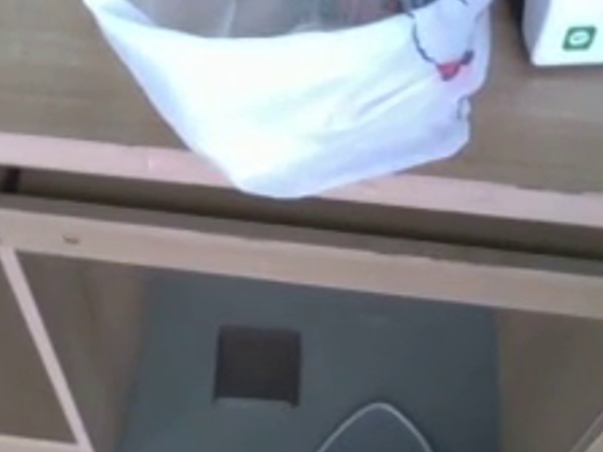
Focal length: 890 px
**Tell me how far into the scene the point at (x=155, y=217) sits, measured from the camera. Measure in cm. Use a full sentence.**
In this image, the depth of the point at (x=155, y=217) is roughly 57.1 cm.

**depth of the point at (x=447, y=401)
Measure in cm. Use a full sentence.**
In this image, the depth of the point at (x=447, y=401) is roughly 112.1 cm.

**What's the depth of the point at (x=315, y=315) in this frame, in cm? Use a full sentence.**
From where the picture was taken, the point at (x=315, y=315) is about 118.4 cm away.

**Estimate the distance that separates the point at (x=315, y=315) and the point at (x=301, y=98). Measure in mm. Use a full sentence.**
Taking depth into account, the point at (x=315, y=315) and the point at (x=301, y=98) are 789 mm apart.

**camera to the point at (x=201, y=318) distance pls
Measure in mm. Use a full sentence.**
From where the picture was taken, the point at (x=201, y=318) is about 1170 mm away.

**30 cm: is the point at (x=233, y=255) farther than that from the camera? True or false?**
True.

